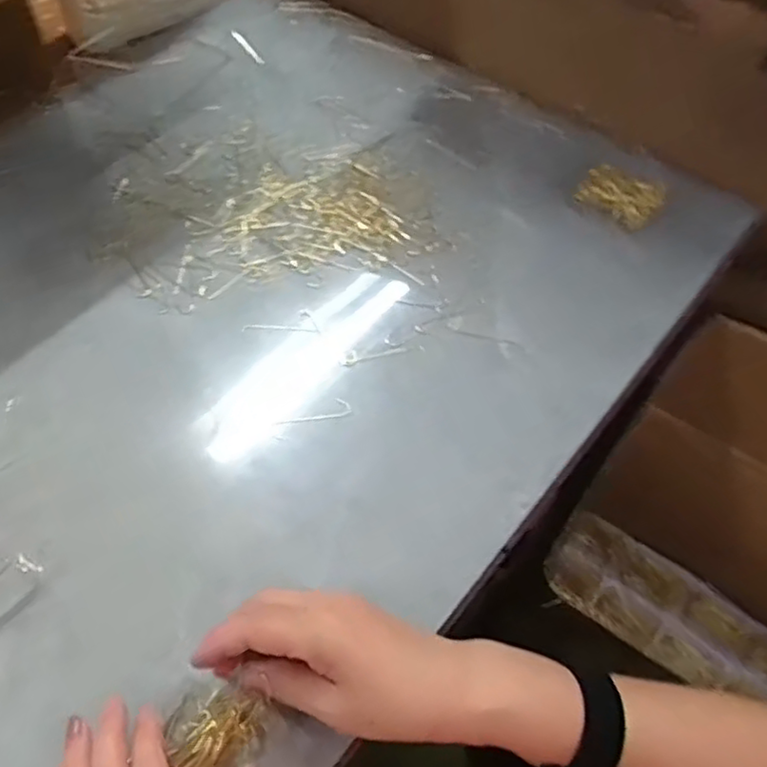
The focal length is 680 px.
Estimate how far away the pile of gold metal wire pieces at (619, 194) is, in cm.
59.5
